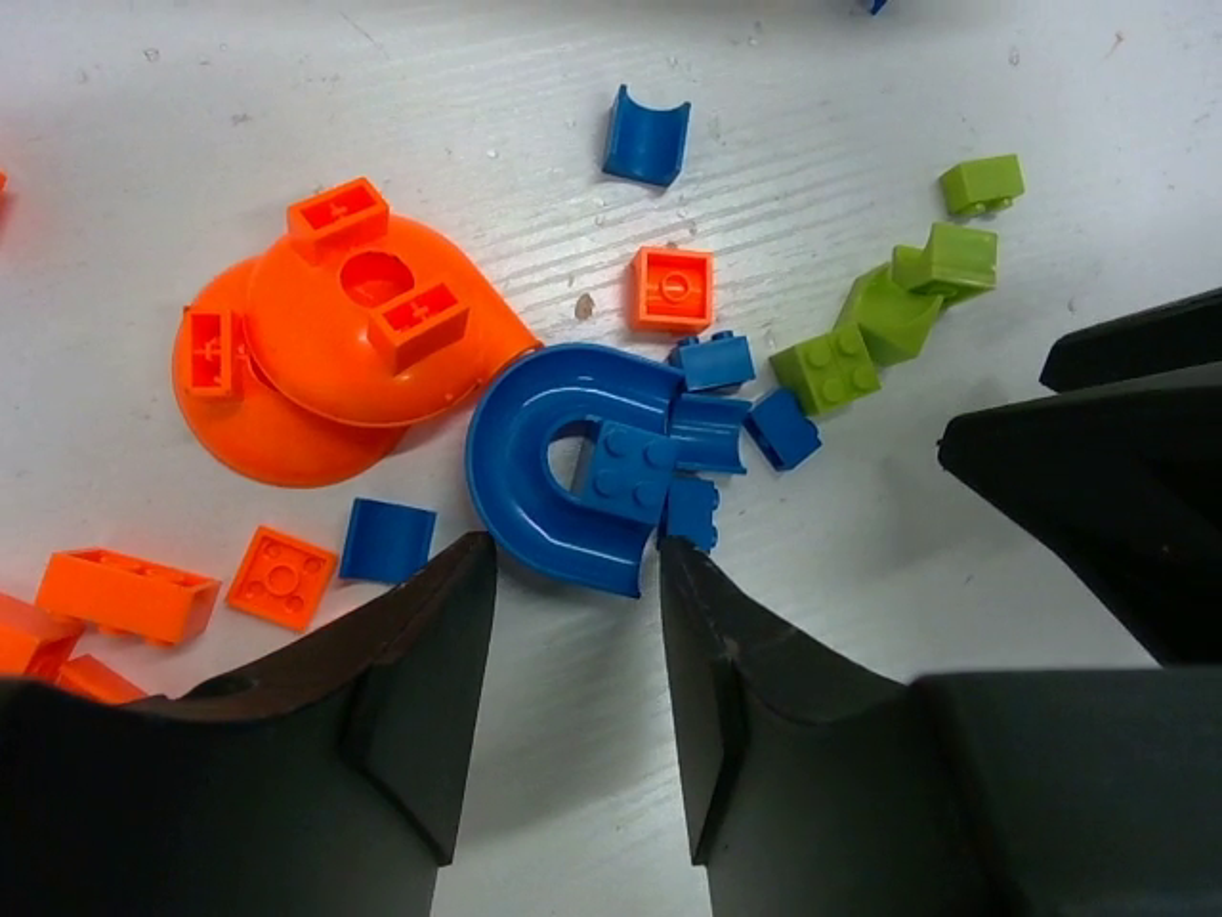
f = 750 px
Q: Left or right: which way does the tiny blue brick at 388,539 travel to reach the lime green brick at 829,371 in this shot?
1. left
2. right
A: 2. right
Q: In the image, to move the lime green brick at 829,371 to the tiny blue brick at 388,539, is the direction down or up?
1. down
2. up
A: 1. down
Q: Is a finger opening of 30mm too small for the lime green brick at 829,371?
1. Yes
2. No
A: 2. No
